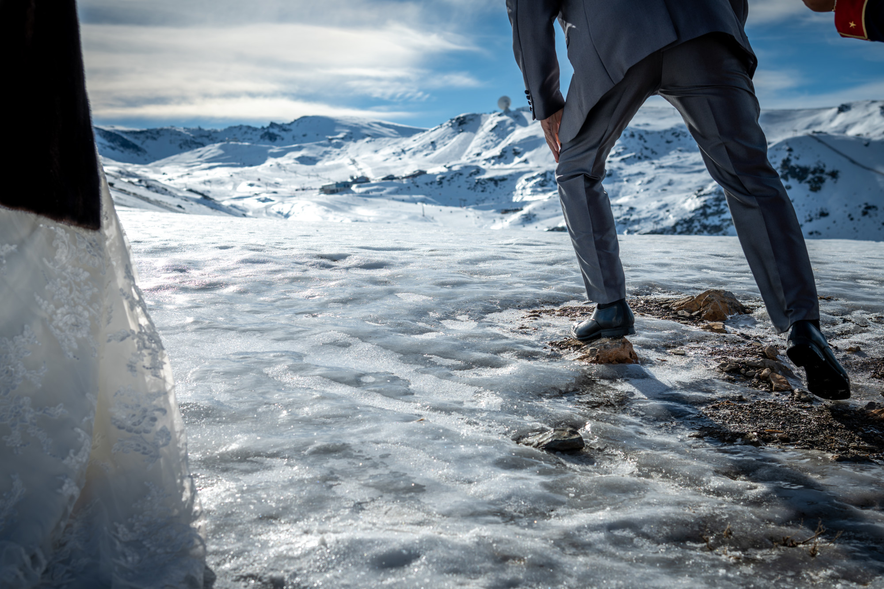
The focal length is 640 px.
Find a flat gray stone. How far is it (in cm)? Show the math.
Position in the image: (556, 439)
Endpoints: (520, 442), (582, 439)
Apparent size = √((582 − 520)² + (442 − 439)²) = 62 px
Real size ≈ 13.1 cm
Distance = focal length × real size ÷ apparent size = 640 × 13.1 ÷ 62 = 135.2 cm
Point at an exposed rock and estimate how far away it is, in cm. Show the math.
Position in the image: (710, 305)
Endpoints: (672, 304), (745, 308)
Apparent size = √((745 − 672)² + (308 − 304)²) = 73 px
Real size ≈ 27.4 cm
Distance = focal length × real size ÷ apparent size = 640 × 27.4 ÷ 73 = 240.2 cm
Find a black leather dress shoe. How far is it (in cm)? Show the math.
Position in the image: (817, 362)
Endpoints: (794, 324), (840, 399)
Apparent size = √((840 − 794)² + (399 − 324)²) = 88 px
Real size ≈ 21.5 cm
Distance = focal length × real size ÷ apparent size = 640 × 21.5 ÷ 88 = 156.4 cm
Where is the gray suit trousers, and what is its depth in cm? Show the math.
Position in the image: (725, 158)
Endpoints: (617, 84), (816, 317)
Apparent size = √((816 − 617)² + (317 − 84)²) = 306 px
Real size ≈ 80.1 cm
Distance = focal length × real size ÷ apparent size = 640 × 80.1 ÷ 306 = 167.5 cm
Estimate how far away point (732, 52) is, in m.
1.652
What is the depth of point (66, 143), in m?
1.033
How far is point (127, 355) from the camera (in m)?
1.054
